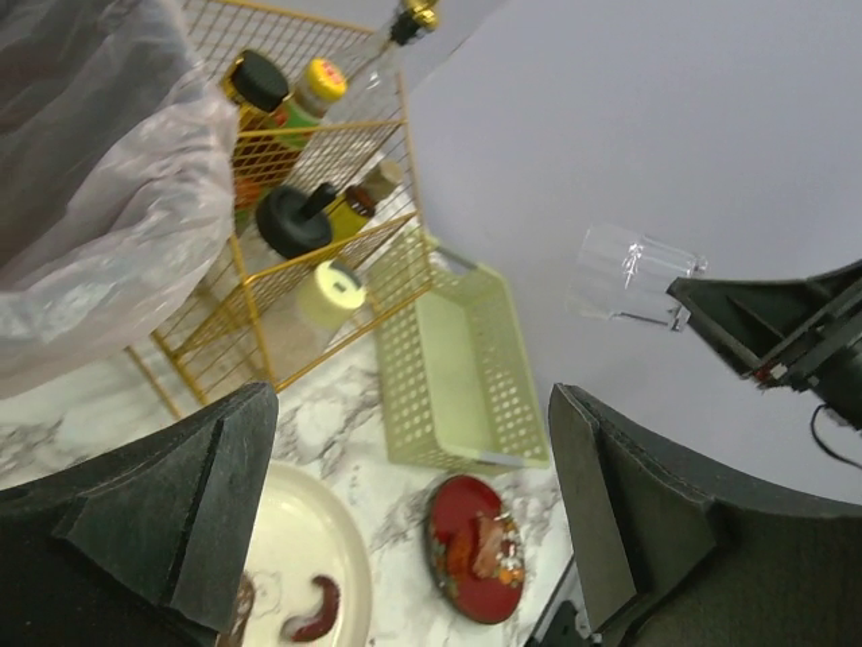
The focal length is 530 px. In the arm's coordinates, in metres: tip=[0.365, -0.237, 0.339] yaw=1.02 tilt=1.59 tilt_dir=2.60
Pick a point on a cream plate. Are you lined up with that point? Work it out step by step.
Cream plate: pixel (306, 535)
Spot straight below the gripper: (66, 609)
Offset right in the picture ≈ 0.157 m
Offset up in the picture ≈ 0.083 m
Picture right, in the arm's axes = (cos(yaw), sin(yaw)) = (cos(1.02), sin(1.02)) = (0.523, 0.852)
Picture up, in the arm's axes = (-sin(yaw), cos(yaw)) = (-0.852, 0.523)
Move = offset right × picture right + offset up × picture up = 0.157 × (0.523, 0.852) + 0.083 × (-0.852, 0.523) = (0.011, 0.177) m
Goal = tip + move = (0.365, -0.237) + (0.011, 0.177) = (0.376, -0.060) m
Length of the move = √(0.011² + 0.177²) = 0.177 m
Lined up (within 0.02 m)? 0.177 ≥ 0.02, so no
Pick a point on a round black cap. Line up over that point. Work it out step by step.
Round black cap: pixel (259, 80)
Spot straight below the gripper: (66, 609)
Offset right in the picture ≈ -0.059 m (measured parallel to the ground, though from here the point appears right of the landing spot)
Offset up in the picture ≈ 0.285 m
Picture right, in the arm's axes = (cos(yaw), sin(yaw)) = (cos(1.02), sin(1.02)) = (0.523, 0.852)
Picture up, in the arm's axes = (-sin(yaw), cos(yaw)) = (-0.852, 0.523)
Move = offset right × picture right + offset up × picture up = -0.059 × (0.523, 0.852) + 0.285 × (-0.852, 0.523) = (-0.274, 0.099) m
Goal = tip + move = (0.365, -0.237) + (-0.274, 0.099) = (0.091, -0.138) m
Length of the move = √((-0.274)² + 0.099²) = 0.291 m
Lined up to begin with (within 0.02 m)? 0.291 ≥ 0.02, so no
